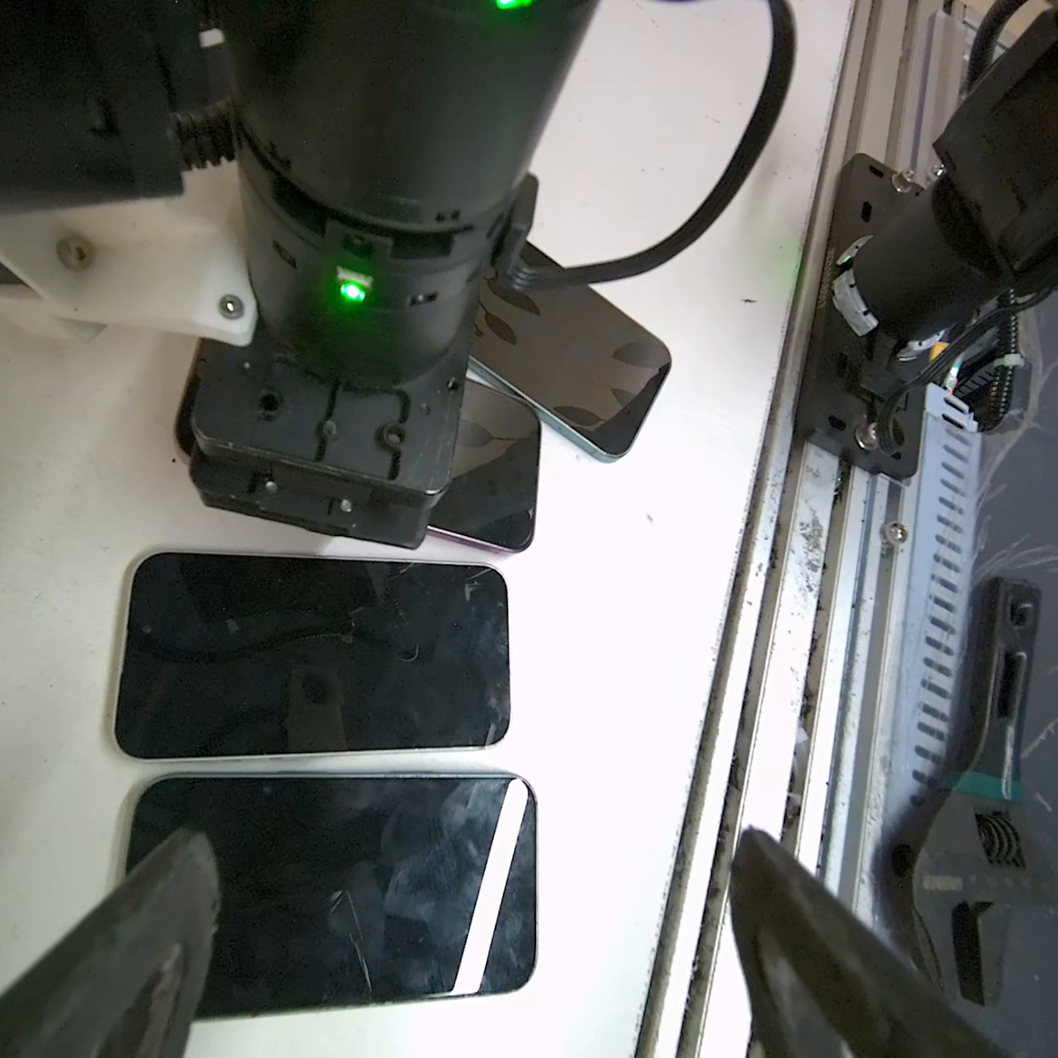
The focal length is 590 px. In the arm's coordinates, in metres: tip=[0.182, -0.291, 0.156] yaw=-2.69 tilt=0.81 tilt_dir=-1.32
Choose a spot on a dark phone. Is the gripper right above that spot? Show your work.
Dark phone: at (374, 875)
Spot straight below the gripper: (393, 795)
Error right in the image ≈ -0.006 m
Error up in the image ≈ -0.025 m
Image right, in the arm's axes = (cos(yaw), sin(yaw)) = (cos(-2.69), sin(-2.69)) = (-0.900, -0.436)
Image up, in the arm's axes = (-sin(yaw), cos(yaw)) = (0.436, -0.900)
Move = error right * image right + error up * image up = -0.006 * (-0.900, -0.436) + (-0.025) * (0.436, -0.900) = (-0.005, 0.025) m
New position = tip + move = (0.182, -0.291) + (-0.005, 0.025) = (0.177, -0.266) m
Length of the move = sqrt((-0.005)^2 + 0.025^2) = 0.025 m
Lined up (within 0.02 m)? 0.025 >= 0.02, so no
